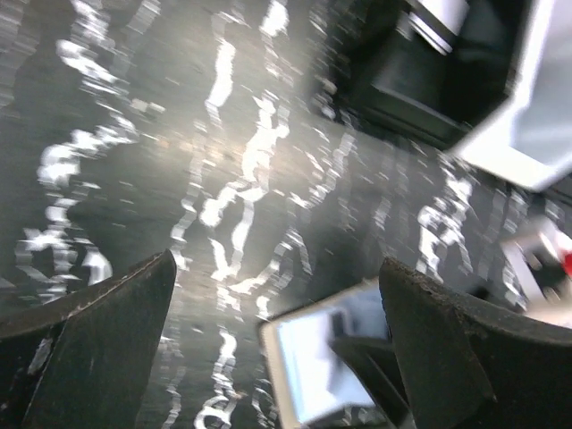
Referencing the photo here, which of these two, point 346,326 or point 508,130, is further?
point 508,130

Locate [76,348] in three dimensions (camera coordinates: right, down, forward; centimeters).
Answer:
(-4.5, 2.9, 7.7)

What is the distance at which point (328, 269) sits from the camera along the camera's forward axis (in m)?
0.311

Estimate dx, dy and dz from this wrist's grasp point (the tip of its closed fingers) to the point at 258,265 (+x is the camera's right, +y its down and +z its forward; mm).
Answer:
(-15, 21, 138)

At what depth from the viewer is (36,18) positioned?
0.219 m

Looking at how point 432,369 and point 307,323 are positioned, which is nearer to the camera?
point 432,369

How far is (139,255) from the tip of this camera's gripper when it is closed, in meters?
0.144

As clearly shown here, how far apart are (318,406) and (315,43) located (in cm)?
31.2

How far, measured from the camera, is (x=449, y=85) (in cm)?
32.0

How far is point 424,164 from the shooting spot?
34.1cm

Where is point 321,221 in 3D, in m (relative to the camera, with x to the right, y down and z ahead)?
(0.036, 0.004, 0.305)

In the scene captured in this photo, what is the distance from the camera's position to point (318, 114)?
0.970ft

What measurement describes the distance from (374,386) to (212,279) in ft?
0.485

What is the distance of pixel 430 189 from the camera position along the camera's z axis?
346 millimetres

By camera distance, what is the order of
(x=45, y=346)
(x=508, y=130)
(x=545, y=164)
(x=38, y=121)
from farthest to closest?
(x=508, y=130)
(x=545, y=164)
(x=38, y=121)
(x=45, y=346)

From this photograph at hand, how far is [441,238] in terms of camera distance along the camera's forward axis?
1.173 feet

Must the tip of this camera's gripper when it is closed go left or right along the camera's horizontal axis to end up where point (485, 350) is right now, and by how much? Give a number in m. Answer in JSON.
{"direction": "right", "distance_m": 0.043}

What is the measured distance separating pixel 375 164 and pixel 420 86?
8.7cm

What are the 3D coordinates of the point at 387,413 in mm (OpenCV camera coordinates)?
(77, 140, 248)

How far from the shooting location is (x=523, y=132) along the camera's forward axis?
369 millimetres

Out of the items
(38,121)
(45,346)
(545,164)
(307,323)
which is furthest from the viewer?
(545,164)

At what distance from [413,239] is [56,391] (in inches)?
12.81

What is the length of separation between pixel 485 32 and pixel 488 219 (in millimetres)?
188

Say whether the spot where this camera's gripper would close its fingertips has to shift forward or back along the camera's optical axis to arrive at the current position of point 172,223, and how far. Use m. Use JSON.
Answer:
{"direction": "forward", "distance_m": 0.110}

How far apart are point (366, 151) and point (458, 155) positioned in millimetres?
84

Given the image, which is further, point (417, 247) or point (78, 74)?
point (417, 247)

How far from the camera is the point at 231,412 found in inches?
11.36
